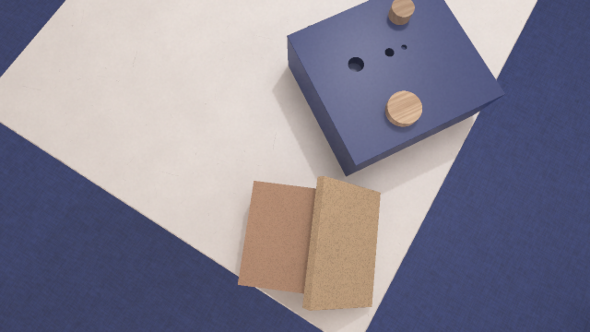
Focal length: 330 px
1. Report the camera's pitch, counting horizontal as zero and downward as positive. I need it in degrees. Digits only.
78
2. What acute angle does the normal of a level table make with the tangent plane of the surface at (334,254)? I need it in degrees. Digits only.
50
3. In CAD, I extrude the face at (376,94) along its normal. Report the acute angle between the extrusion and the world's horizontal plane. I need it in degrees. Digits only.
90
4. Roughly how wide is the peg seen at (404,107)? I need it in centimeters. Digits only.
4
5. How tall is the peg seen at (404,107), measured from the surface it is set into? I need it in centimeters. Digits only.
1
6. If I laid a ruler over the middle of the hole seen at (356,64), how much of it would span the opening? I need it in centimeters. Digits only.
2
